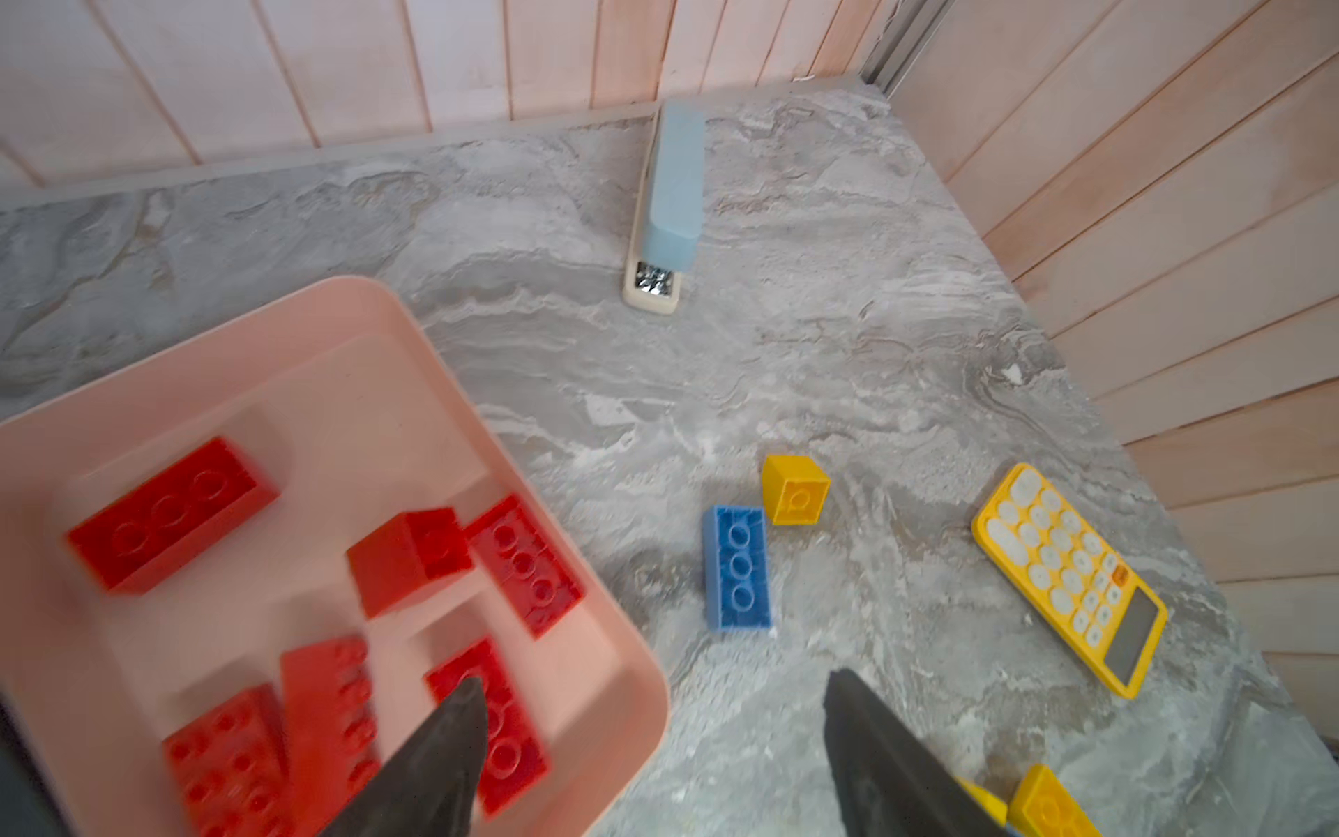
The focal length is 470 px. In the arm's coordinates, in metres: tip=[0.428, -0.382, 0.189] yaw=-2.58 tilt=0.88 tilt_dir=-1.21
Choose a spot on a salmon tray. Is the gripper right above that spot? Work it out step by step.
Salmon tray: pixel (326, 391)
Going straight down, the gripper lands at: (574, 665)
Offset right in the image ≈ -0.144 m
Offset up in the image ≈ 0.131 m
Image right, in the arm's axes = (cos(yaw), sin(yaw)) = (cos(-2.58), sin(-2.58)) = (-0.846, -0.533)
Image up, in the arm's axes = (-sin(yaw), cos(yaw)) = (0.533, -0.846)
Move = offset right × image right + offset up × image up = -0.144 × (-0.846, -0.533) + 0.131 × (0.533, -0.846) = (0.192, -0.034) m
Target = tip + move = (0.428, -0.382) + (0.192, -0.034) = (0.620, -0.416) m
Length of the move = √(0.192² + (-0.034)²) = 0.195 m
Lined up (within 0.02 m)? 0.195 ≥ 0.02, so no
